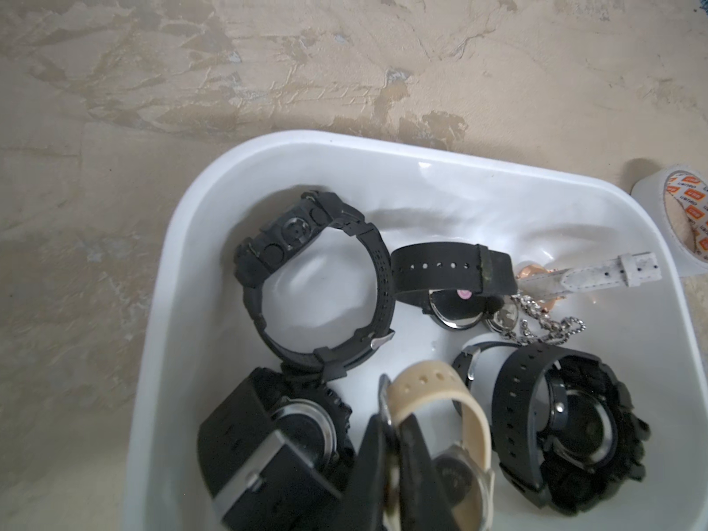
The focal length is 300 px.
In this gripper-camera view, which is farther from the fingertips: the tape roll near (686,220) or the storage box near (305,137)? the tape roll
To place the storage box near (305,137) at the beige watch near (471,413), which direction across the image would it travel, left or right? right
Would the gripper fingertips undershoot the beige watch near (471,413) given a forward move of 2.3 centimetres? nope
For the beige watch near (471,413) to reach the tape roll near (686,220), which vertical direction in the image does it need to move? up
